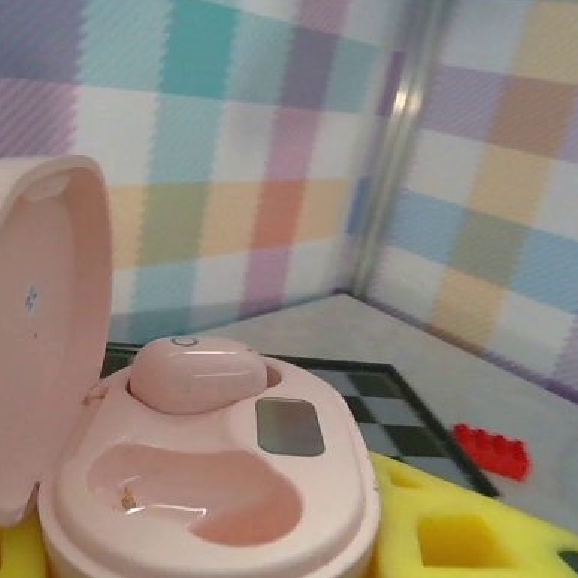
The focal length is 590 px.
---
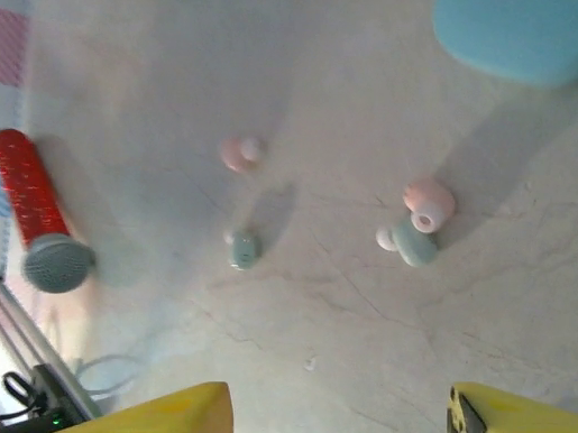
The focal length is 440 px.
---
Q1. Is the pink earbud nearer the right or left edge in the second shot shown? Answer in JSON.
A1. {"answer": "right"}

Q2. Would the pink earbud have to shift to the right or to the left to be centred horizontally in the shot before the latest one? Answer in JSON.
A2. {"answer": "right"}

